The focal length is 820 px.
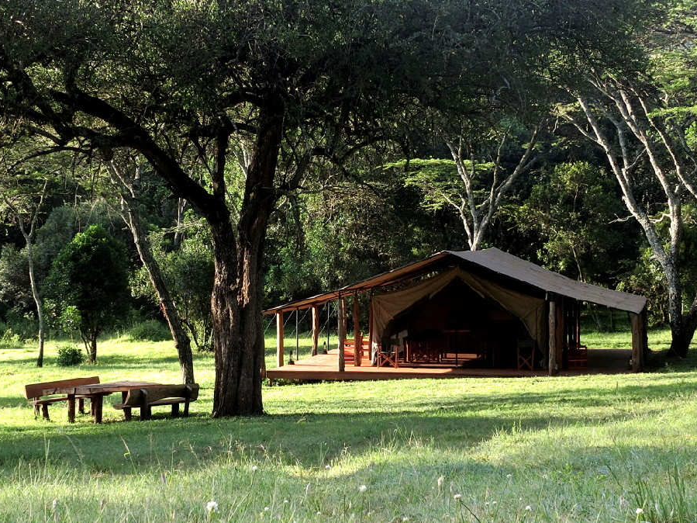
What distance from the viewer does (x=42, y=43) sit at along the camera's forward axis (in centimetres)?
980

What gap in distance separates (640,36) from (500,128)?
19.8 ft

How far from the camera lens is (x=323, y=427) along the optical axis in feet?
34.5

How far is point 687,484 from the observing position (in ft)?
13.2

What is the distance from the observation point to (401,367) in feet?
69.8

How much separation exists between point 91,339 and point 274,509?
82.4ft

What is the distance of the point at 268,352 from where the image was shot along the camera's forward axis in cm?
2883

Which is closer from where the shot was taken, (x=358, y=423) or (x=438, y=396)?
(x=358, y=423)

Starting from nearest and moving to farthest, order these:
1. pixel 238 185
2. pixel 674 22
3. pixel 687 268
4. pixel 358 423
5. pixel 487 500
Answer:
pixel 487 500, pixel 358 423, pixel 674 22, pixel 238 185, pixel 687 268

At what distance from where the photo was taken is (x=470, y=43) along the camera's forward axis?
1046 cm

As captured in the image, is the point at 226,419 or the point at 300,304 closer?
the point at 226,419

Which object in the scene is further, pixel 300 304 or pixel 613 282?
pixel 613 282

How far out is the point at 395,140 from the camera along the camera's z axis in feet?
40.9

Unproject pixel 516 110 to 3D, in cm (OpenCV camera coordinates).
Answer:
(253, -227, 1234)

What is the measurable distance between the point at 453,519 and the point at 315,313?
19731mm

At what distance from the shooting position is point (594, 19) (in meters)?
11.2

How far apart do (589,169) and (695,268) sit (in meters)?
5.41

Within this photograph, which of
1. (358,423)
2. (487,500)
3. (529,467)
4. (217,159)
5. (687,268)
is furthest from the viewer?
(687,268)

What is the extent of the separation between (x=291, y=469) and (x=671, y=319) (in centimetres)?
1944

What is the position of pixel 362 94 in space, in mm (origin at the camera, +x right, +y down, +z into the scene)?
(189, -2275, 11114)

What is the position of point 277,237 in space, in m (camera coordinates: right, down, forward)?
(-2.61, -0.90, 30.13)

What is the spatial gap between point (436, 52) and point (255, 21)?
2.35 metres

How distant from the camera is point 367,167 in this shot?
73.8ft
